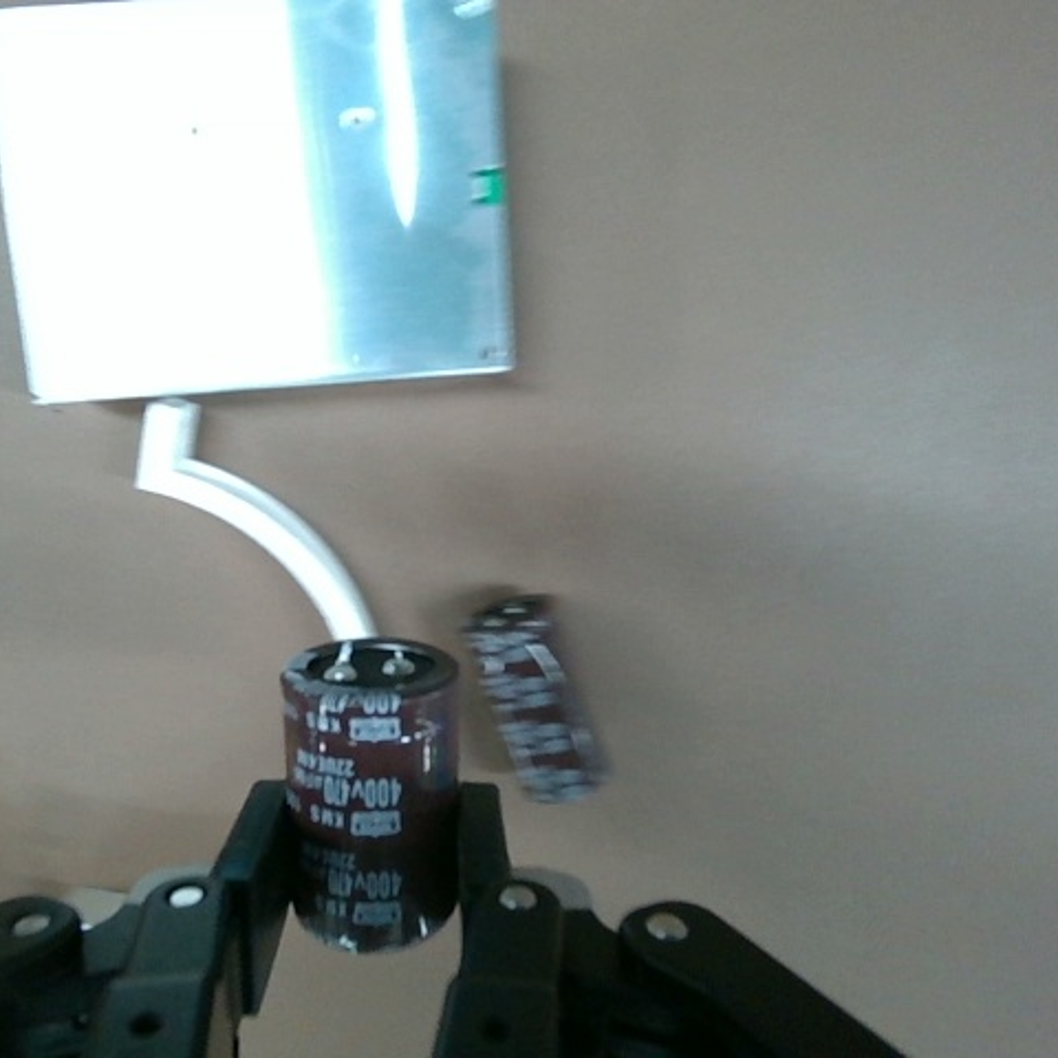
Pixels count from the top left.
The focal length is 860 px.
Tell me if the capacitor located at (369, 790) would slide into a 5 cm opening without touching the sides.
yes
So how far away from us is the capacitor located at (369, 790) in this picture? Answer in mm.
134 mm
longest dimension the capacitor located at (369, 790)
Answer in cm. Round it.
5 cm
